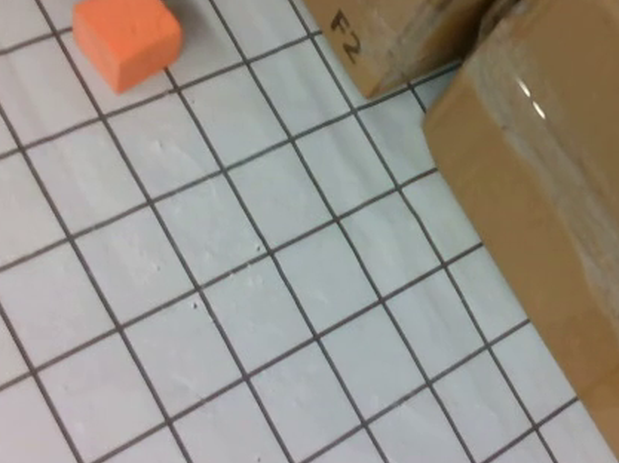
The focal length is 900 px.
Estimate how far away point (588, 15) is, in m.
0.324
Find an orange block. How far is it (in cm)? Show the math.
Location: (128, 33)
Edge pixels: (89, 59), (164, 3)
Size in pixels = √((164 - 89)² + (59 - 3)²) = 94 px
Real size ≈ 4.5 cm
Depth = focal length · real size / size in pixels = 900 · 4.5 / 94 = 43.1 cm
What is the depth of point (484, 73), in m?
0.392
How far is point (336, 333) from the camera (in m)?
0.440
